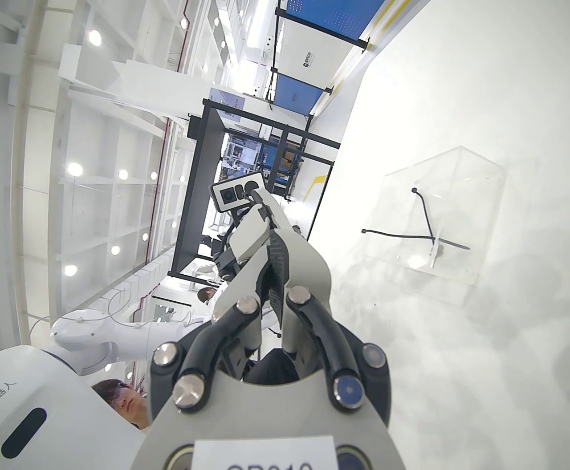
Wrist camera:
Query: depth of the spot at pixel (263,70) relative to the spot at pixel (164,415), how much more
Answer in meters. Return JSON.
Result: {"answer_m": 4.090}
Query: I'd like the distance from the camera to the spot at pixel (384,449). Answer in meters. Return JSON.
Result: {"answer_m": 0.049}
Query: What's the distance from my viewpoint to the spot at pixel (314,260)? Answer in meters. Return JSON.
Result: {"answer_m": 0.097}
Query: I need the actual distance from the spot at pixel (164,415) to the spot at pixel (263,70), not the on-screen one. Answer in meters. Return JSON.
Result: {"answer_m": 5.149}
